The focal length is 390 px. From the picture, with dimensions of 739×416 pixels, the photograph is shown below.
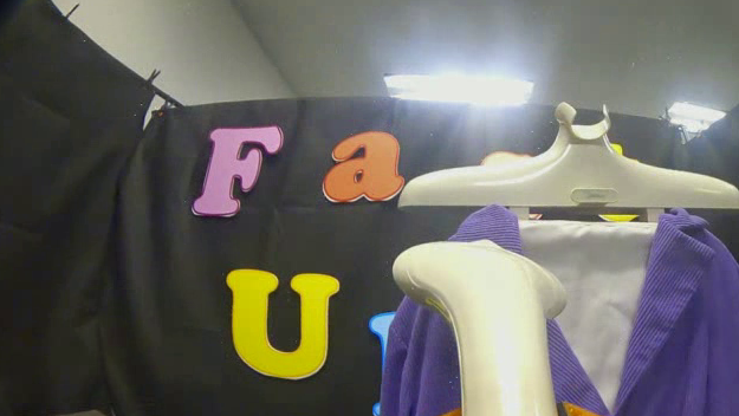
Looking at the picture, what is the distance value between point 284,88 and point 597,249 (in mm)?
3101

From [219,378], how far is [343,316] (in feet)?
1.34

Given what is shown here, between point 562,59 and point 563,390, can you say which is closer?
point 563,390

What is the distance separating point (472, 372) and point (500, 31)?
265.9 centimetres

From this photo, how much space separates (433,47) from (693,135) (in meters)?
2.01

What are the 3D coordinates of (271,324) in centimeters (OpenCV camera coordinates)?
(-27.0, 32.1, 93.6)

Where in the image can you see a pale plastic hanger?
[572, 182]

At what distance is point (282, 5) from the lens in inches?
84.14

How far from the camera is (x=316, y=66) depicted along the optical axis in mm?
2865

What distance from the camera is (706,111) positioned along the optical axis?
229.9cm

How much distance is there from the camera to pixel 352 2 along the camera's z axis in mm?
2132

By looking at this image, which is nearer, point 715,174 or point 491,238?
point 491,238

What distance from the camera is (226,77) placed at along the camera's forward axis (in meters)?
2.11

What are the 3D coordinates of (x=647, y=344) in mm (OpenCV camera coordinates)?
(216, 129, 235)

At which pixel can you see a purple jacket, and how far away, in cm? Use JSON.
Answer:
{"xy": [700, 353], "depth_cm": 21.5}

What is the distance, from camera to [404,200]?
16.38 inches

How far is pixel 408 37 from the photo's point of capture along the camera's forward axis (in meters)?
2.45

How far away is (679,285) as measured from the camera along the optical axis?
0.24m

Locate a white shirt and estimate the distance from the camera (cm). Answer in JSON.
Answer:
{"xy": [602, 288], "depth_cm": 28.8}

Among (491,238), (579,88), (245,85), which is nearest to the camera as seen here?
(491,238)

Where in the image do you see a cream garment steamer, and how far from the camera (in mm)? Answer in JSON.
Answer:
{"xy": [505, 411], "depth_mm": 99}
